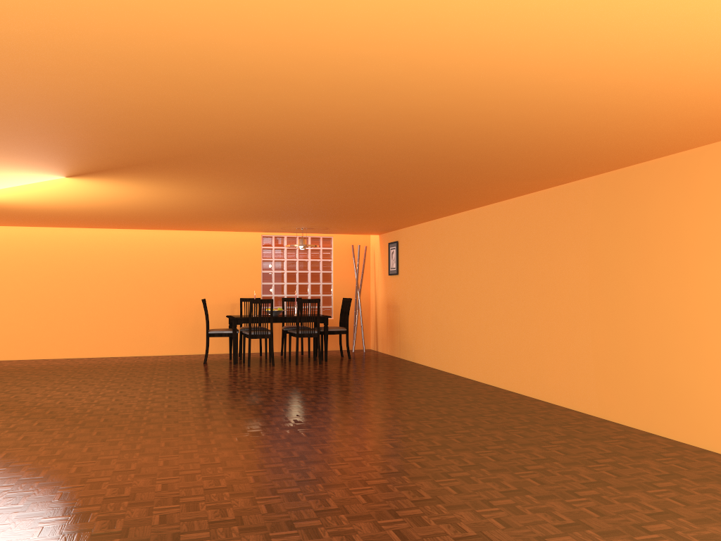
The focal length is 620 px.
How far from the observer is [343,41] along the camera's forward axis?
204 centimetres

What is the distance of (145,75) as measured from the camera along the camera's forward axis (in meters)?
2.36

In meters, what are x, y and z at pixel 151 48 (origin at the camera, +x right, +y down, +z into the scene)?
(-0.70, -0.75, 2.10)

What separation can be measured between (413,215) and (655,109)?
4082mm

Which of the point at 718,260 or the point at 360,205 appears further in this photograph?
the point at 360,205

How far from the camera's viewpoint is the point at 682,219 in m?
3.69

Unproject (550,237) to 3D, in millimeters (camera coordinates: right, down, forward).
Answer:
(1520, -267, 4982)

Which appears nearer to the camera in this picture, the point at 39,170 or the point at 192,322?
the point at 39,170

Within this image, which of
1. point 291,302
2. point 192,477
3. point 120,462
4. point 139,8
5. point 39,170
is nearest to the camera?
point 139,8

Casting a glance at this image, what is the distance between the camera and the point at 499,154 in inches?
148

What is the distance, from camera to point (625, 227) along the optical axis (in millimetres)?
4155

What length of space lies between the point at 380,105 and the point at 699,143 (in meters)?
1.94

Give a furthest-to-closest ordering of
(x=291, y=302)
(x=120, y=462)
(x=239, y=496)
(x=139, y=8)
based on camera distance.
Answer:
(x=291, y=302) > (x=120, y=462) > (x=239, y=496) > (x=139, y=8)

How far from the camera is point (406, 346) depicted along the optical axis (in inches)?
318

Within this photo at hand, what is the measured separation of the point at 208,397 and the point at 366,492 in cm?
280

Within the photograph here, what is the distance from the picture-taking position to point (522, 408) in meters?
4.76

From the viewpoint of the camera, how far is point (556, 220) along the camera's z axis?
491cm

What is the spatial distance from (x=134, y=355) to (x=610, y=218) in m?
6.64

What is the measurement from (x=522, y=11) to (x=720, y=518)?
2066mm

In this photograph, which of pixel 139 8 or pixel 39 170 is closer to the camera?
pixel 139 8

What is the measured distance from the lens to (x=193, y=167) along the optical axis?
4.12 metres

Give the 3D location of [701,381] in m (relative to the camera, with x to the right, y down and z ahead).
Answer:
(1.94, 0.63, 3.55)

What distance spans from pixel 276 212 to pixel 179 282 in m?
2.93
